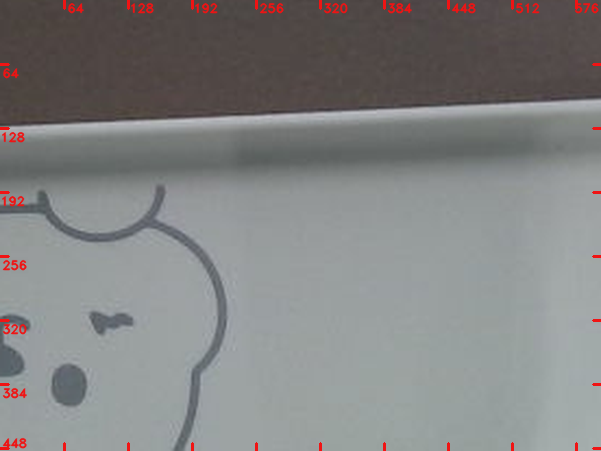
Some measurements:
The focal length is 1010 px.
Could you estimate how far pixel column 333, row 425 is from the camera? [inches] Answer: approx. 9.0 inches
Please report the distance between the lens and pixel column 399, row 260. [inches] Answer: approx. 9.1 inches
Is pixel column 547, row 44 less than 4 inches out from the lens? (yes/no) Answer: no
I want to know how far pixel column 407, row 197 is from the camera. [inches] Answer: approx. 9.1 inches
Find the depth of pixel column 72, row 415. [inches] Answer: approx. 8.8 inches
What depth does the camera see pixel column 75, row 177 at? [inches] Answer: approx. 8.7 inches
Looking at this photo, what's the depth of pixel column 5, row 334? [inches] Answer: approx. 8.7 inches
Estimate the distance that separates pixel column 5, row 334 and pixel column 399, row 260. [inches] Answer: approx. 3.6 inches
